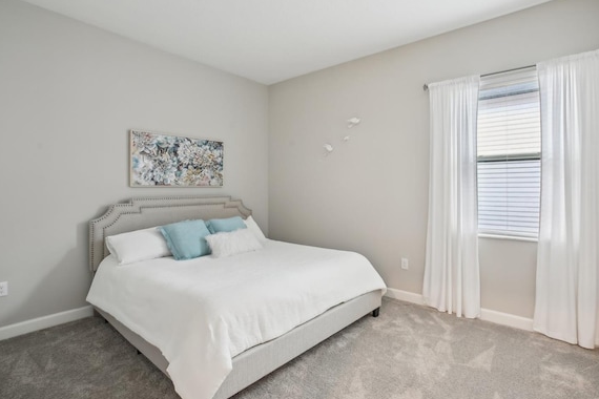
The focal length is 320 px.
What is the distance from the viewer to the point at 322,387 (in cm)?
193

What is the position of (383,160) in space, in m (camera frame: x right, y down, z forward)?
(0.93, -0.44, 3.53)

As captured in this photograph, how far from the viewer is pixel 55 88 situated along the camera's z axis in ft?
9.30

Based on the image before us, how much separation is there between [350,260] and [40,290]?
268 centimetres

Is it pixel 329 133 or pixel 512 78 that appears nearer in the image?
pixel 512 78

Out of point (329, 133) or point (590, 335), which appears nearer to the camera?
point (590, 335)

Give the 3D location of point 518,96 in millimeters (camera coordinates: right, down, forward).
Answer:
(1895, -893, 2733)

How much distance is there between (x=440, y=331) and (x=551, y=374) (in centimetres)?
77

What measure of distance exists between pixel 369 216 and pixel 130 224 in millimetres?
2513

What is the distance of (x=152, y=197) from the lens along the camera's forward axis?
11.2ft

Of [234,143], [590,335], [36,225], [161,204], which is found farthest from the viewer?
[234,143]

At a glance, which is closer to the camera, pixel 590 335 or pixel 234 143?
pixel 590 335

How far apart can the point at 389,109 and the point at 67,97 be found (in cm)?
310

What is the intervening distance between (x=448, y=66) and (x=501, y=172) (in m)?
1.14

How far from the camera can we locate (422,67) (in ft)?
10.6

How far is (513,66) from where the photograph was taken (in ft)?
8.94

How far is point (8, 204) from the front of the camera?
8.59 ft

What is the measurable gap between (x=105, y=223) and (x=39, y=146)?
32.4 inches

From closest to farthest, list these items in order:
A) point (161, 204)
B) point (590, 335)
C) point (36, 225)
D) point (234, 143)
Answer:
point (590, 335), point (36, 225), point (161, 204), point (234, 143)

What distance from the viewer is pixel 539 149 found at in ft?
8.65

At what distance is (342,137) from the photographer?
388 centimetres

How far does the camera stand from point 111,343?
98.8 inches

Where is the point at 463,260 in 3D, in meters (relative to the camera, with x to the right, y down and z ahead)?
(1.51, 0.56, 2.91)
